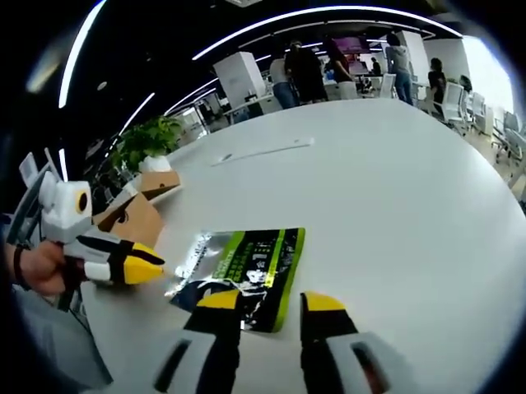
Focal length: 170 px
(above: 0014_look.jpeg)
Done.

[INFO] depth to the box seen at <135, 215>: 258 millimetres
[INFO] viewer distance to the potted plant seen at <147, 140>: 602 millimetres
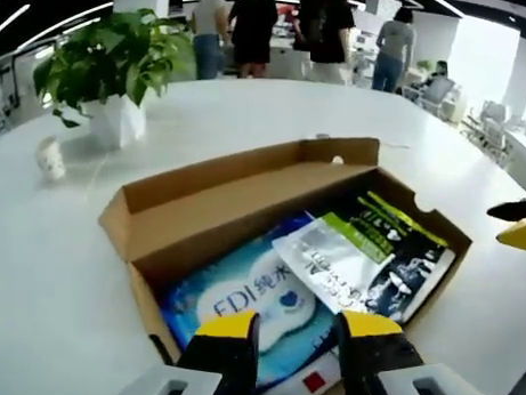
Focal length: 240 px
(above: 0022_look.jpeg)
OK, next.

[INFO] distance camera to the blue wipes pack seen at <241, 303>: 188 millimetres
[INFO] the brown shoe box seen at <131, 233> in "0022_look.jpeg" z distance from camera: 215 millimetres
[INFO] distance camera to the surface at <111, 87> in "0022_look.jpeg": 360 millimetres
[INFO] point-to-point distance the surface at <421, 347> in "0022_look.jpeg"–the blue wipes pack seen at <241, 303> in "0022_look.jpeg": 197 millimetres
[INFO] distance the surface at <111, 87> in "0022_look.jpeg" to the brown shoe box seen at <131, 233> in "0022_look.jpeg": 326 millimetres
